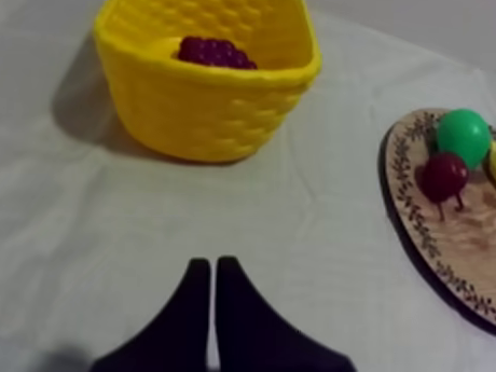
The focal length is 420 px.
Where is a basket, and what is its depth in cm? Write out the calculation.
Location: (202, 112)
Edges: (102, 64), (319, 64)
Size in pixels = 319 - 102 = 217 px
Real size ~ 17.4 cm
Depth = focal length * real size / size in pixels = 420 * 17.4 / 217 = 33.7 cm
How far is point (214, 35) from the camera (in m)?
0.51
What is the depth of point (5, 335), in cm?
25.0
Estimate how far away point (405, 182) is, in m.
0.39
